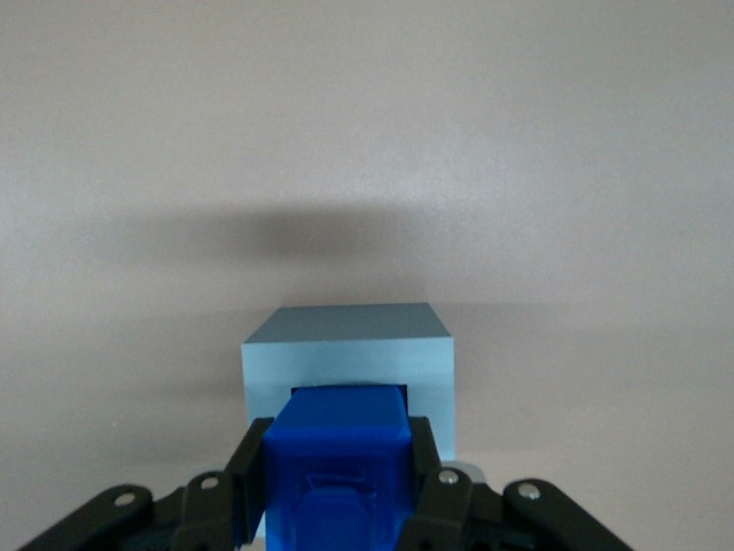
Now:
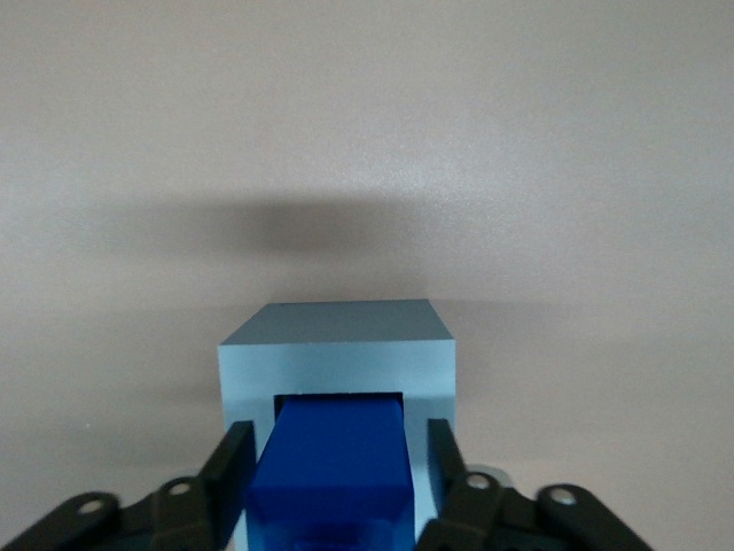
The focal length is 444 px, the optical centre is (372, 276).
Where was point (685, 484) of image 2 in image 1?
[669, 465]
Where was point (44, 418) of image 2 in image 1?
[75, 417]
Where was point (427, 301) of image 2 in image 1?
[426, 303]
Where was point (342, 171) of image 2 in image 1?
[346, 183]
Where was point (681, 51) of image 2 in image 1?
[656, 65]
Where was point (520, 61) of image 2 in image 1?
[507, 78]
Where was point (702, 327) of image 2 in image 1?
[682, 319]
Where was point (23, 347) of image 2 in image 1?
[55, 351]
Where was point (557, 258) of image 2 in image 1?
[546, 259]
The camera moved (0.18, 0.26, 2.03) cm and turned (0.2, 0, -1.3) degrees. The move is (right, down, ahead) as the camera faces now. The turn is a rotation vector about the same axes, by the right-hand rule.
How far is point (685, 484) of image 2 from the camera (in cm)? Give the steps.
In image 1: (669, 465)
Lens distortion: small
With the camera's turn undone = (669, 465) rotated by (-0.2, 0, 1.3) degrees = (665, 474)
Disparity in x = 665 - 685 = -20 px
Pixels from centre = 665 - 372 = 293 px
Depth = (focal length * move right - pixels from centre * move ahead) / disparity = (444 * 0.18 - 293 * 2.03) / (-20) = (79.92 - 594.79) / (-20) = -514.87 / (-20) = 25.7 cm
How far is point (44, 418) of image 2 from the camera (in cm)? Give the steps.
In image 1: (75, 417)
Lens distortion: small
With the camera's turn undone = (75, 417) rotated by (-0.2, 0, 1.3) degrees = (72, 412)
Disparity in x = 72 - 44 = 28 px
Pixels from centre = 72 - 372 = -300 px
Depth = (focal length * move right - pixels from centre * move ahead) / disparity = (444 * 0.18 - (-300) * 2.03) / 28 = (79.92 - (-609)) / 28 = 688.92 / 28 = 24.6 cm
